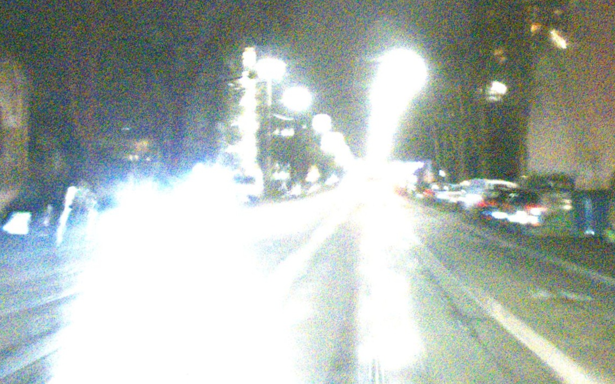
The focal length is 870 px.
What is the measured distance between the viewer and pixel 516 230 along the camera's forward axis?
88.6ft

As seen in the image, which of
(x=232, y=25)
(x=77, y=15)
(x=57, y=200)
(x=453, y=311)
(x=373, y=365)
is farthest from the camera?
(x=232, y=25)

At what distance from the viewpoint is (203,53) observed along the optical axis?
4000 cm

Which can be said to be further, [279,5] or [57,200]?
[279,5]

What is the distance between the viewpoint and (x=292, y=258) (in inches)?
705

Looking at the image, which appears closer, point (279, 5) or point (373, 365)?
point (373, 365)

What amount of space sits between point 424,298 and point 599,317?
8.72ft

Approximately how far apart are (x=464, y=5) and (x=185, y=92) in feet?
67.0

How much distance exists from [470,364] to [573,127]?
219ft

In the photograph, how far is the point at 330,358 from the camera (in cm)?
777

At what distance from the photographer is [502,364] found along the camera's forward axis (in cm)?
742

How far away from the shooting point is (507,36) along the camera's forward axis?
135ft

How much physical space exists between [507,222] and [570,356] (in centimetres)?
2234

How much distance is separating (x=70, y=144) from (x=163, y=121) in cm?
1727

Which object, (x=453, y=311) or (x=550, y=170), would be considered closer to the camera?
(x=453, y=311)

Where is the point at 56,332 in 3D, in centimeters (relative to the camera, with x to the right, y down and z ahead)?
(-246, 132, 885)

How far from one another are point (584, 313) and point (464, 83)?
28.5m

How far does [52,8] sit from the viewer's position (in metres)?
29.0

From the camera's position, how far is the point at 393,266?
1579 cm

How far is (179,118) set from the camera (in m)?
41.9

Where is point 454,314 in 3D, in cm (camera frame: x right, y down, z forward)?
(174, 138, 1023)

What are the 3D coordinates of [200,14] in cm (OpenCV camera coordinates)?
(-512, -818, 4267)

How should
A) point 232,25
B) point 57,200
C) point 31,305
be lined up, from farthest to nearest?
point 232,25
point 57,200
point 31,305
